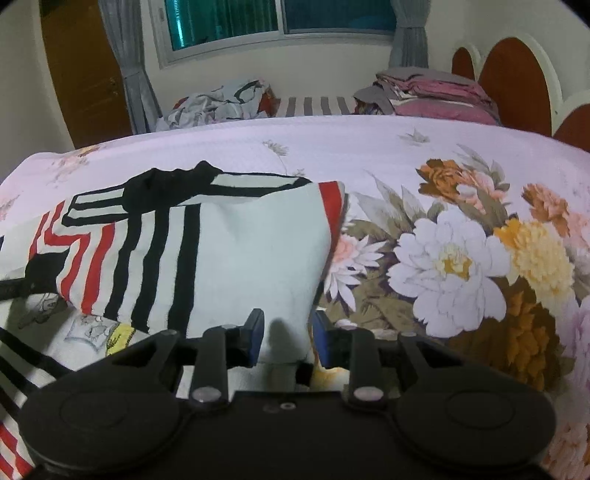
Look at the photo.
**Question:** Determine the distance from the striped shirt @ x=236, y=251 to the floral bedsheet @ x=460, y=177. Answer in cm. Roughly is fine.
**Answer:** 30 centimetres

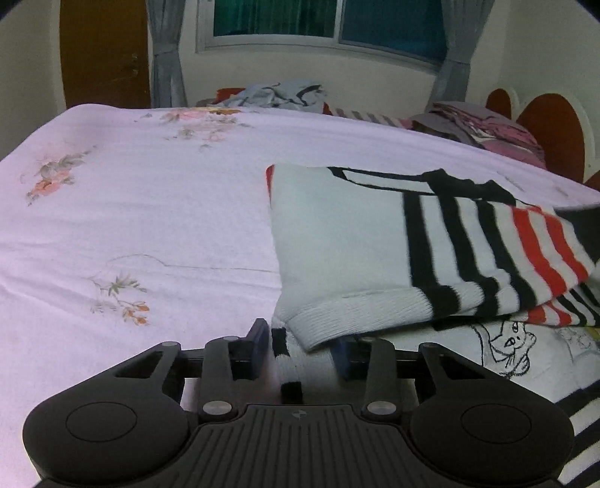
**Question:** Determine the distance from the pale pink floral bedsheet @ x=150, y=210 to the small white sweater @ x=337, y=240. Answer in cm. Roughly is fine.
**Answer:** 17 centimetres

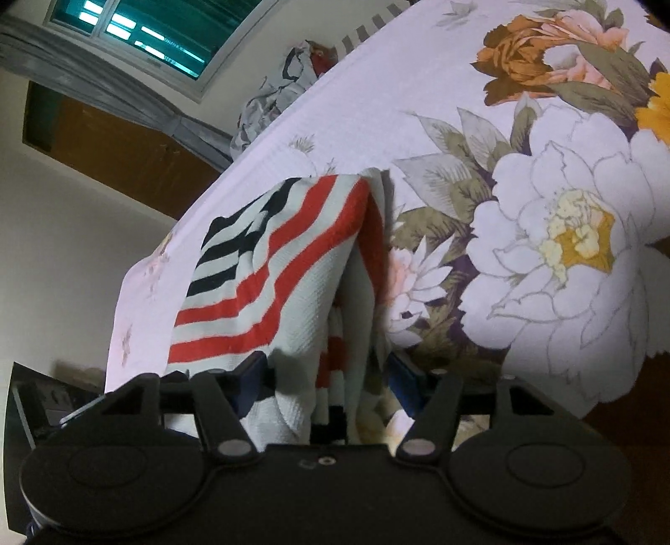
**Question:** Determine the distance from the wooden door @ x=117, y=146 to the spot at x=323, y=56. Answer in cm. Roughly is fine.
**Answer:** 172 centimetres

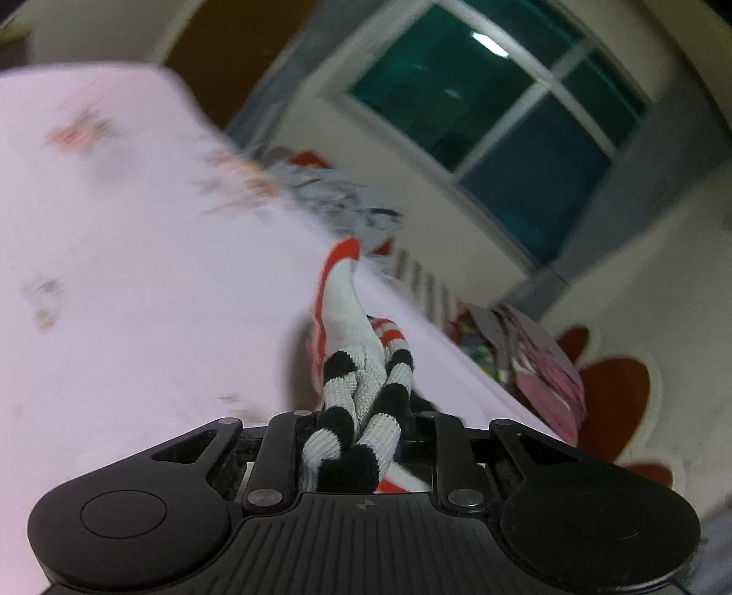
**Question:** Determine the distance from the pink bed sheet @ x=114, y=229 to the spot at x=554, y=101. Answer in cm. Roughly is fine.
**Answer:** 212 centimetres

